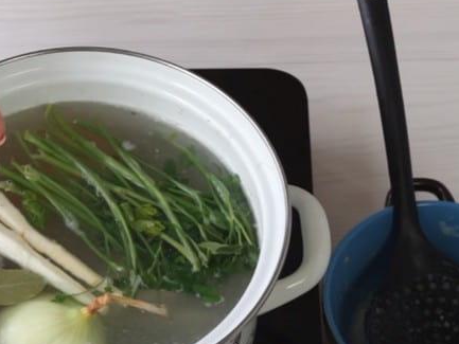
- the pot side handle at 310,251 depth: 33.8 in
